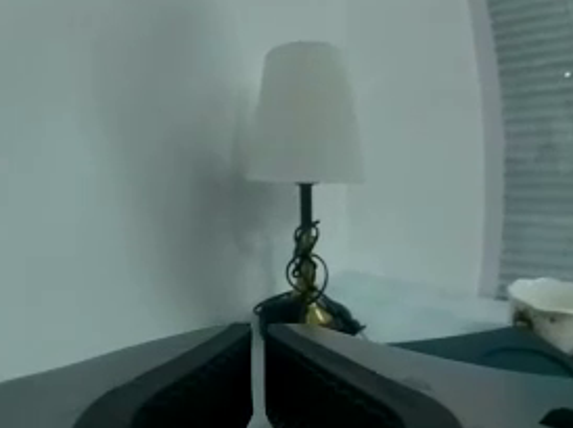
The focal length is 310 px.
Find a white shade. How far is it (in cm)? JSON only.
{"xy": [306, 134], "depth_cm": 35.1}
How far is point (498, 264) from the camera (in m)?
0.468
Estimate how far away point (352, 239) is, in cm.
65.1
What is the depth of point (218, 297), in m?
0.427
